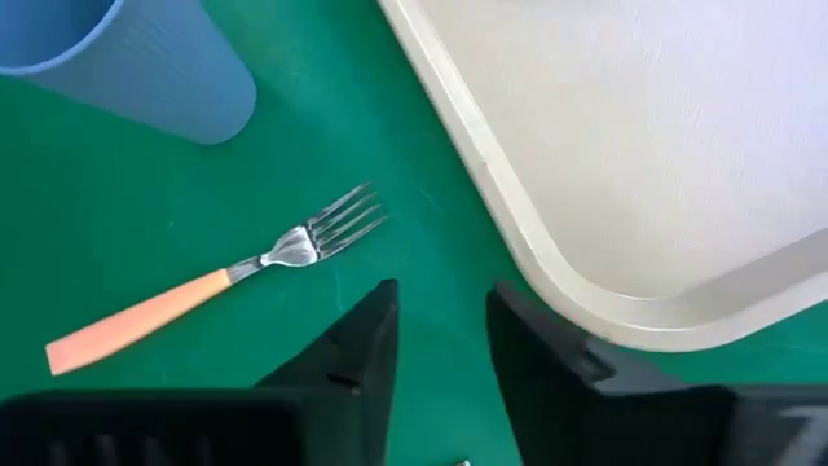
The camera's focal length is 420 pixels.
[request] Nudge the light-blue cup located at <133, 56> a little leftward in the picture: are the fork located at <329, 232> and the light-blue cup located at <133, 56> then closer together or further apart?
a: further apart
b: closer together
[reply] a
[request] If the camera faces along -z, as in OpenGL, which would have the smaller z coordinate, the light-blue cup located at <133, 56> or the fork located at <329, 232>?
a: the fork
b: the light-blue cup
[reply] a
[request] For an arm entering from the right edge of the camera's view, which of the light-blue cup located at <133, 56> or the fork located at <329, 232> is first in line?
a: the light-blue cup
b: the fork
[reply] b
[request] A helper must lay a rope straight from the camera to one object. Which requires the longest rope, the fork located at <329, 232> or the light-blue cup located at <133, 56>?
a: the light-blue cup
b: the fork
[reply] b
